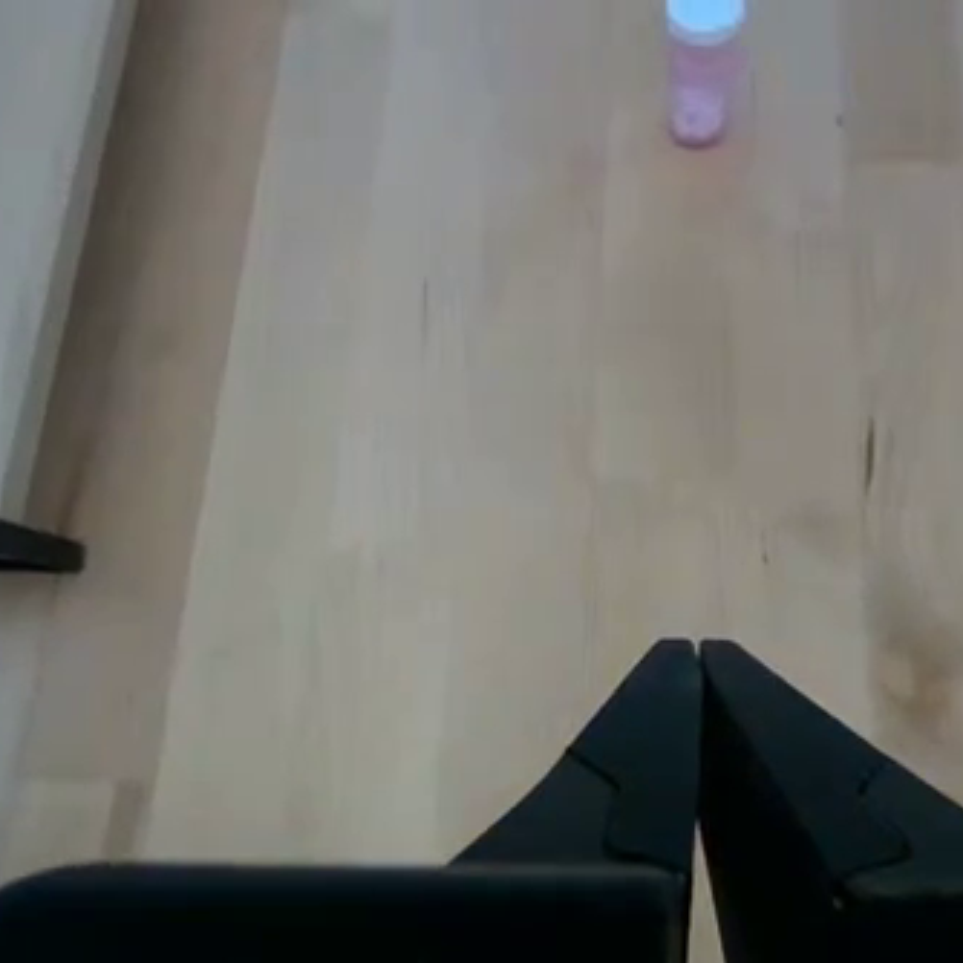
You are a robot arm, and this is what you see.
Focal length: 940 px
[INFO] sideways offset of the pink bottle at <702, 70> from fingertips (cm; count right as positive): 2
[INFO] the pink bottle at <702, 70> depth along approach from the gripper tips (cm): 27
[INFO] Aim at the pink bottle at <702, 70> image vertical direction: up
